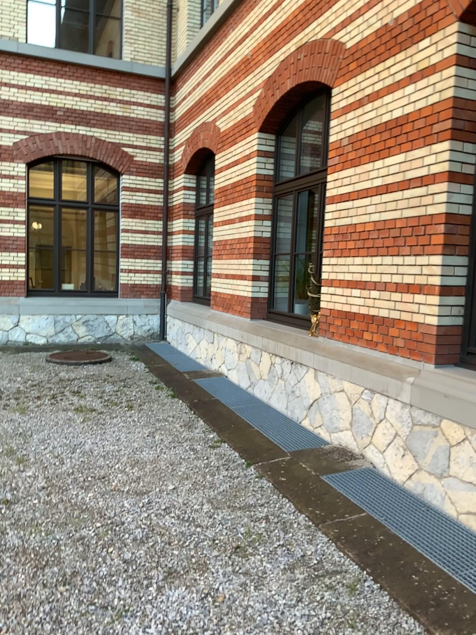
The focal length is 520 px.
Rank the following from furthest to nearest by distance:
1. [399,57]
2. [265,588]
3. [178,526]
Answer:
[399,57], [178,526], [265,588]

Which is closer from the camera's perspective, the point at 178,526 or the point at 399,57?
the point at 178,526

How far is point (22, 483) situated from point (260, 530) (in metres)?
1.76

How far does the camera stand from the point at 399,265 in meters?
4.01

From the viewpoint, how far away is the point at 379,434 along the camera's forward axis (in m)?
4.11

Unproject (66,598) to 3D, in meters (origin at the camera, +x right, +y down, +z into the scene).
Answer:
(-0.81, 1.37, 2.50)

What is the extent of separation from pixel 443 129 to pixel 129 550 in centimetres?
334

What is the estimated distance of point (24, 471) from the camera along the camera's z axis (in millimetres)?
3920

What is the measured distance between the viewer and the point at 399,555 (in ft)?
9.51

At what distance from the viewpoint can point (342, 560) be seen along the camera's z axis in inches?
113

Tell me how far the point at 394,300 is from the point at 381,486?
54.6 inches

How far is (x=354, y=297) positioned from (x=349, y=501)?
179cm

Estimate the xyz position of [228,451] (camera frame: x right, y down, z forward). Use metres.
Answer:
(-0.08, 1.20, 4.47)

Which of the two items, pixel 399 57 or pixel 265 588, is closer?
pixel 265 588

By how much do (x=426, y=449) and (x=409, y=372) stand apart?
0.56 metres

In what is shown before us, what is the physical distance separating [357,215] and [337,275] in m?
0.61

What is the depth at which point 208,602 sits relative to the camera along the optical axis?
8.20ft

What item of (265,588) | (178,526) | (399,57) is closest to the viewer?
(265,588)

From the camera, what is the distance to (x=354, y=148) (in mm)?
4559

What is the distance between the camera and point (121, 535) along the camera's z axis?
3066 mm

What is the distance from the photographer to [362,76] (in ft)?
14.5

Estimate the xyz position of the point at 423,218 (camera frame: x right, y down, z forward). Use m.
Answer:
(1.34, -0.66, 3.75)
